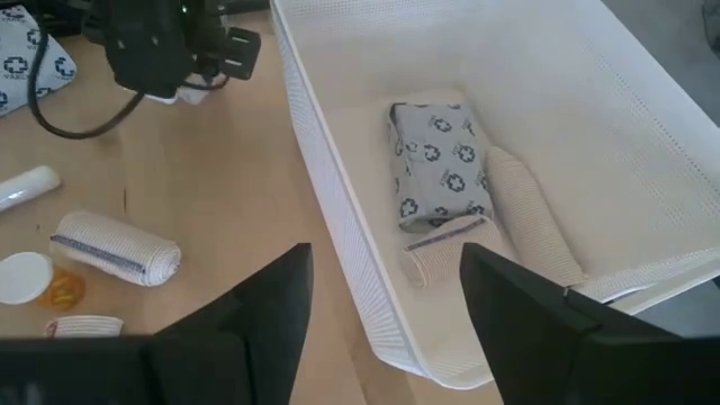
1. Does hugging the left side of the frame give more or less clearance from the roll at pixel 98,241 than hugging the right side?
less
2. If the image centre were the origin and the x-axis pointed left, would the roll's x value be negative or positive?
positive
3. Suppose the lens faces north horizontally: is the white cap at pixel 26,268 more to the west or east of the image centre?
west
